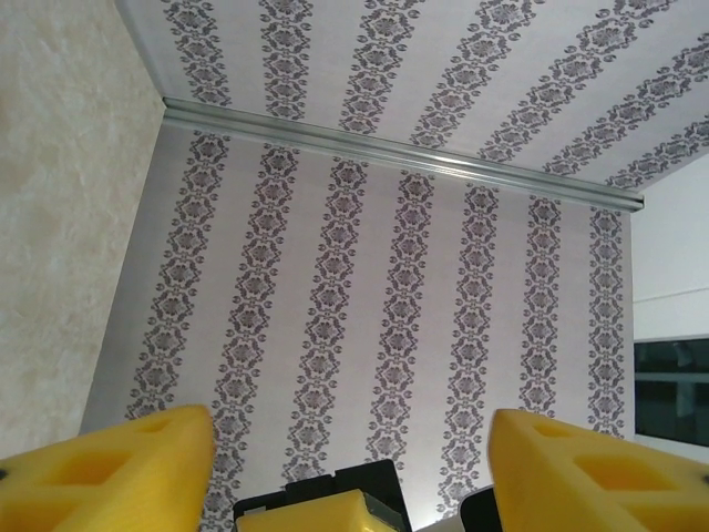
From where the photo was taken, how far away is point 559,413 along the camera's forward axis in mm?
805

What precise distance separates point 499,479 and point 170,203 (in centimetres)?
79.4

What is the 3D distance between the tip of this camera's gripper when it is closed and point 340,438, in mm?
697

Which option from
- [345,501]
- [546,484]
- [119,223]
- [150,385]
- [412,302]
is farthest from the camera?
[412,302]

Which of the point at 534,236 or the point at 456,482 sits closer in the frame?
the point at 456,482

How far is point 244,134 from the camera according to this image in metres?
0.82

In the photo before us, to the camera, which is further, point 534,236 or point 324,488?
point 534,236

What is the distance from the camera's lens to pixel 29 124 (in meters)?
0.41

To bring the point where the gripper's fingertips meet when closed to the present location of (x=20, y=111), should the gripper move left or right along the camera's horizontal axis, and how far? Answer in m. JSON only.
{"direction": "left", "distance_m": 0.302}

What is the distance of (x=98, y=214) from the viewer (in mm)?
576

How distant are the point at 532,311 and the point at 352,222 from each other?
1.266 feet

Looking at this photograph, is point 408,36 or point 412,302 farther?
point 412,302

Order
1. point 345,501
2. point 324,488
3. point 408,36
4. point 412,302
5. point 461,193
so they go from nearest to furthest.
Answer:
point 345,501, point 324,488, point 408,36, point 412,302, point 461,193

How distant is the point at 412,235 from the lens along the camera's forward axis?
0.83 meters

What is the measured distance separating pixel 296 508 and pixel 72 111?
526 millimetres

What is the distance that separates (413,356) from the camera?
78.9 centimetres

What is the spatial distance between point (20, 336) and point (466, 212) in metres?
0.73

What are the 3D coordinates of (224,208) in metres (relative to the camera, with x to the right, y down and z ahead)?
(-0.224, -0.111, 0.795)

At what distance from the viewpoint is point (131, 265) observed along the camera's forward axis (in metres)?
0.74

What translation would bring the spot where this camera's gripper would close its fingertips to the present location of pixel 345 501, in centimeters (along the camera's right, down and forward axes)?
(-0.1, 2.6, 1.8)

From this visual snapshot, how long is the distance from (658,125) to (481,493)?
76.3 cm

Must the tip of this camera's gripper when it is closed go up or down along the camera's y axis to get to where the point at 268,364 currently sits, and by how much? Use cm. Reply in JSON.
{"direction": "down", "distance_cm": 12.8}

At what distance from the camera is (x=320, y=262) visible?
2.623ft

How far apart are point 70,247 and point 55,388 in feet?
0.59

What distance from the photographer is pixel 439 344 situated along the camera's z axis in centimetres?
80.0

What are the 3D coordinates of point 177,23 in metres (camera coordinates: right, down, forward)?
(-0.240, -0.348, 0.612)

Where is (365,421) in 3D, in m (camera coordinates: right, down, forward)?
(0.031, 0.263, 0.755)
